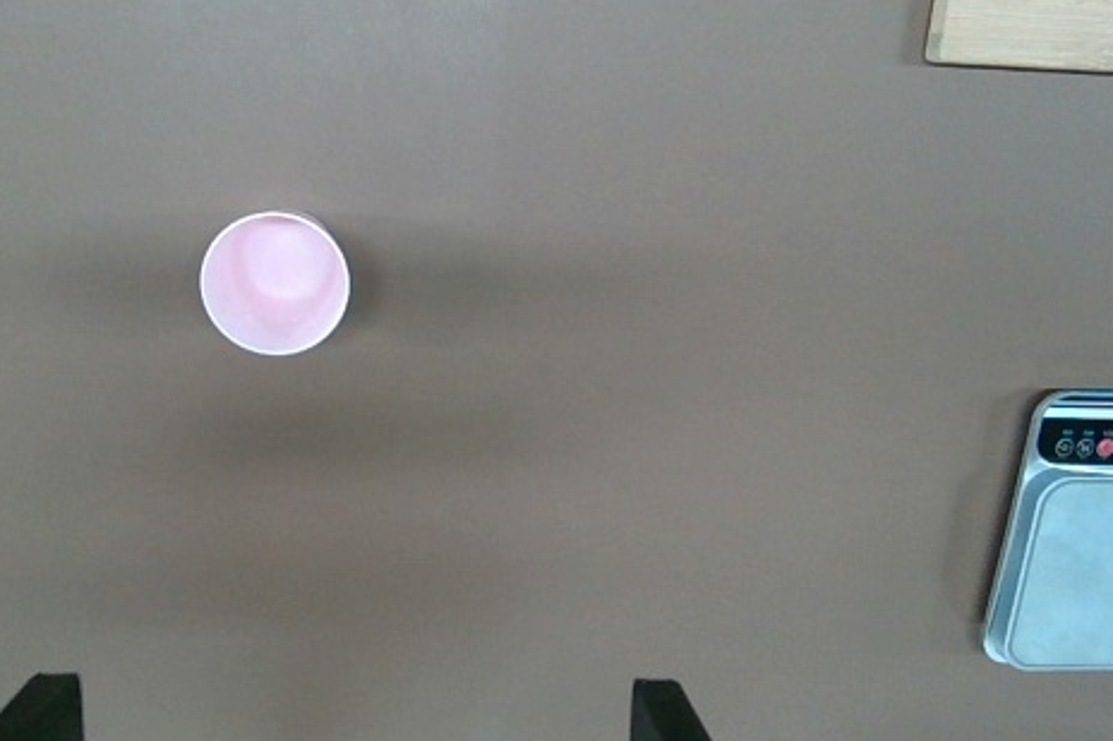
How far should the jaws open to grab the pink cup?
8.4 cm
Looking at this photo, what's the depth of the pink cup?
55.5 cm
